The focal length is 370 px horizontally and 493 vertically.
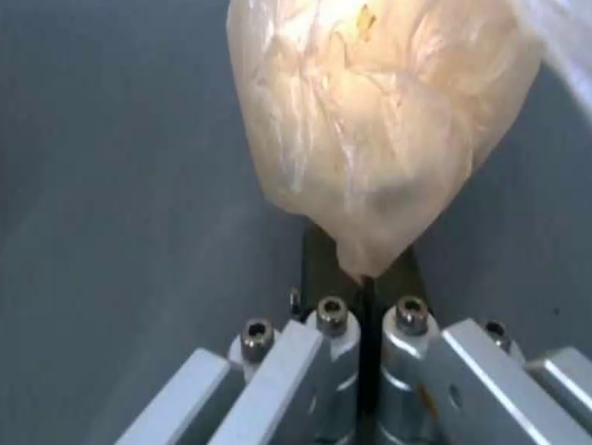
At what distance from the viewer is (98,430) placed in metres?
0.105

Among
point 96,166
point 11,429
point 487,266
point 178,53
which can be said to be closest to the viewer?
point 11,429

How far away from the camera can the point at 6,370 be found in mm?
111

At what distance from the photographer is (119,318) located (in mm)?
118

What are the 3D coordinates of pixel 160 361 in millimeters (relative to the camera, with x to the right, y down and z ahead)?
(-40, 31, 114)

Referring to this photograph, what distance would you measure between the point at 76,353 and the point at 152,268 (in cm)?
2.8

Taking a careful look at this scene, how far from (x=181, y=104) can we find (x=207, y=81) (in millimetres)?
14

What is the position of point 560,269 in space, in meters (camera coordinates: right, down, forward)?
(0.091, 0.012, 0.122)

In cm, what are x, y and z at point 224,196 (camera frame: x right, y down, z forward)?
(-2.6, -0.7, 13.7)

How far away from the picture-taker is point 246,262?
12.7 centimetres

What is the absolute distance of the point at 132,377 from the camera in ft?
0.363

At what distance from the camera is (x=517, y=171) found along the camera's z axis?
14.1 cm

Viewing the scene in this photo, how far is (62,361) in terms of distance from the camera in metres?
0.113

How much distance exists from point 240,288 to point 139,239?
38 millimetres

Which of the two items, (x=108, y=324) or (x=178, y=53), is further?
(x=178, y=53)

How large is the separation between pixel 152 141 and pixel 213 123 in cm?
2.5

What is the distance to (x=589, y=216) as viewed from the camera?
131 millimetres

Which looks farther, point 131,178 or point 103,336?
point 131,178

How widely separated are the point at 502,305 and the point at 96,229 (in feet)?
0.455

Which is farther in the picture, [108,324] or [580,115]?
[580,115]

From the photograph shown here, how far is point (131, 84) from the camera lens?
6.53 inches

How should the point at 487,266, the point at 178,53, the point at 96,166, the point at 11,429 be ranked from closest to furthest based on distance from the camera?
the point at 11,429
the point at 487,266
the point at 96,166
the point at 178,53
